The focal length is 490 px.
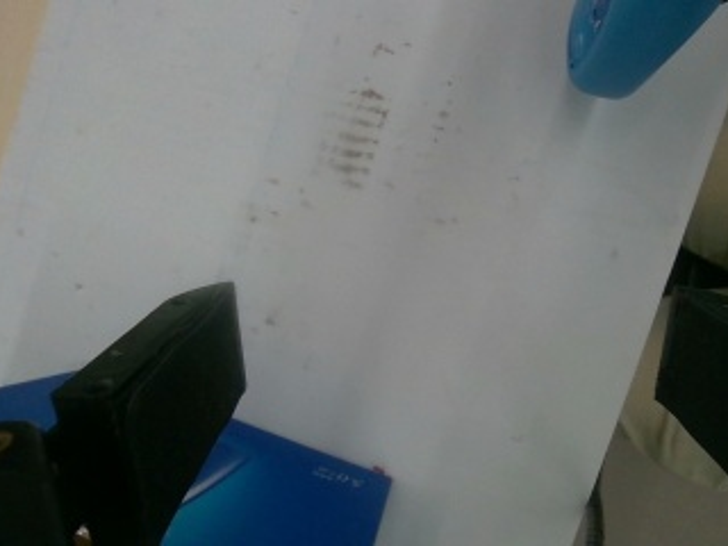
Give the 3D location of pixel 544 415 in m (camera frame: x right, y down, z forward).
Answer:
(0.128, 0.100, 0.338)

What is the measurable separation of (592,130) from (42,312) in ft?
1.433

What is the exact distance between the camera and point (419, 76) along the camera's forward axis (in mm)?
350

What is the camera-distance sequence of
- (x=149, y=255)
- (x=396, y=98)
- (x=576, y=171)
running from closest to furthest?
(x=576, y=171), (x=396, y=98), (x=149, y=255)

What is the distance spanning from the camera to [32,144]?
40.2 centimetres

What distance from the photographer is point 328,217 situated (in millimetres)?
363

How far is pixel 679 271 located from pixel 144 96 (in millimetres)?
548

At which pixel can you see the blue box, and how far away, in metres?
(294, 487), 0.299 metres

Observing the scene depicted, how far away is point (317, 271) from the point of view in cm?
36.5

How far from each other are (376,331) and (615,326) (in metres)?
0.167

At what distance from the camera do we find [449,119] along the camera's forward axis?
1.138 feet

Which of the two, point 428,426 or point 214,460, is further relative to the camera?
point 428,426

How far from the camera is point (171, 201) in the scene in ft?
1.259

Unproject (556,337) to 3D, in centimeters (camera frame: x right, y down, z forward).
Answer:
(13.5, 4.5, 33.6)

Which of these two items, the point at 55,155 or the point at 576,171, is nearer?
the point at 576,171

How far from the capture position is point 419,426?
13.89 inches

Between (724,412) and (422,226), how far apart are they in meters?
0.281

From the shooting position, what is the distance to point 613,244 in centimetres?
32.8
